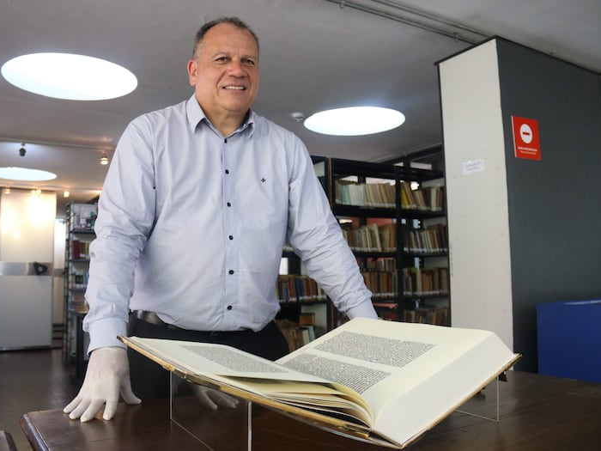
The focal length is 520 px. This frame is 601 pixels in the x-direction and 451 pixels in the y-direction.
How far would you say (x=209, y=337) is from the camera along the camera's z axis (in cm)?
138

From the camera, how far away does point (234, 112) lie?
1.46 meters

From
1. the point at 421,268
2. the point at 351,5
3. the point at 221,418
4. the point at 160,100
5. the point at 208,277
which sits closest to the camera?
the point at 221,418

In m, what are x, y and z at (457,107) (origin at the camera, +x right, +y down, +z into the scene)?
(1.07, -0.80, 3.58)

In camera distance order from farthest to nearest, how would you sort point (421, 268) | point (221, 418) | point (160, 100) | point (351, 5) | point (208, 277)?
point (421, 268), point (160, 100), point (351, 5), point (208, 277), point (221, 418)

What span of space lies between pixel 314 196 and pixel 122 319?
0.69 meters

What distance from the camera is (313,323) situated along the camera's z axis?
5439 mm

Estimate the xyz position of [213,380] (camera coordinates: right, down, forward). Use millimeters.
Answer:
(-94, 167, 560)

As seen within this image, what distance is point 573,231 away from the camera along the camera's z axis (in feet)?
11.9

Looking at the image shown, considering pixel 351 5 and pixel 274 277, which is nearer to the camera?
pixel 274 277

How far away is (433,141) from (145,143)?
628cm

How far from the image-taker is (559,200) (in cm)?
356

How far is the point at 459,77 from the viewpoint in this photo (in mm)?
3587

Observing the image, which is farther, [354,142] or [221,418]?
[354,142]

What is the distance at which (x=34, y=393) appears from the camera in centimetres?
561

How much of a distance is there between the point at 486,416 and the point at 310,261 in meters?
0.76

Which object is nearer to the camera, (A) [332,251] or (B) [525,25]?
(A) [332,251]

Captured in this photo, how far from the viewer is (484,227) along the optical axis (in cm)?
335

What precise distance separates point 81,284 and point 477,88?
6.61 m

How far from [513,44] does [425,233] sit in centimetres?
311

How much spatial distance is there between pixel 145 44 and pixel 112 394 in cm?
378

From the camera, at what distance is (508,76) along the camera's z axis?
3375mm

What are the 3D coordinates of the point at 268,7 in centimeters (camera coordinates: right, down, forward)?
(-22, -147, 353)
